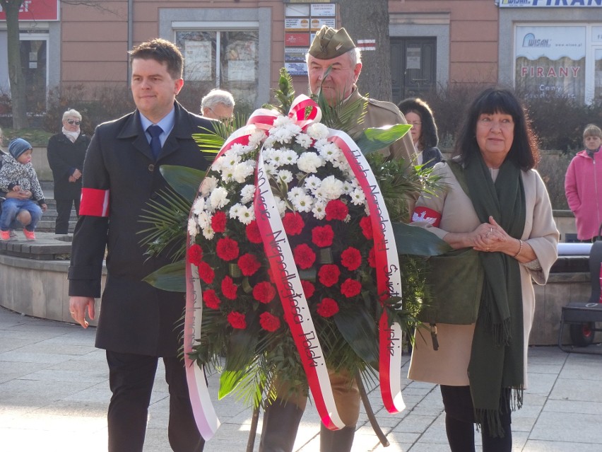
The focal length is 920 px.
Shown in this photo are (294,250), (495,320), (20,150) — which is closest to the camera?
(294,250)

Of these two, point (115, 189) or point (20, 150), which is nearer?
point (115, 189)

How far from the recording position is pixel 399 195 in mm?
3279

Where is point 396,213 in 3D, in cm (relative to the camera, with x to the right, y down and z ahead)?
(34, -5, 330)

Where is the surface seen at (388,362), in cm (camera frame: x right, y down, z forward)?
(30, 46, 312)

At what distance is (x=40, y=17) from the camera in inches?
929

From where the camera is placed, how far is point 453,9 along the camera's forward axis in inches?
877

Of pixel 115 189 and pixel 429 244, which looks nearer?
pixel 429 244

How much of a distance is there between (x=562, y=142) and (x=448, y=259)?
13.9m

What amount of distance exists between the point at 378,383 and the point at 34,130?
687 inches

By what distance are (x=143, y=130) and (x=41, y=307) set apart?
17.5ft

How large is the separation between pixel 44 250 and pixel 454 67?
1533 cm

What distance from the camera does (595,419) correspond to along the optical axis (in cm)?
535

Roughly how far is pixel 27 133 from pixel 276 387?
56.5 feet

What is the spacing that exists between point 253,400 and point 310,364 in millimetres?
339

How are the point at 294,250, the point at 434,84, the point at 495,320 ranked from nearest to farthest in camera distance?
the point at 294,250
the point at 495,320
the point at 434,84

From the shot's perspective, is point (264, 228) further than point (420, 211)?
No

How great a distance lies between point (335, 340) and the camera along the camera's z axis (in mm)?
3109

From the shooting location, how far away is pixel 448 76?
2227cm

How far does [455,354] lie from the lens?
12.3 ft

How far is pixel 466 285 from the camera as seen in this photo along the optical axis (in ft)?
11.9

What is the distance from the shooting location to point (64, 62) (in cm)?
2356

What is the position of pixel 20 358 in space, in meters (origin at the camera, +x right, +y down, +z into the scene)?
(-2.17, 1.02, 7.11)
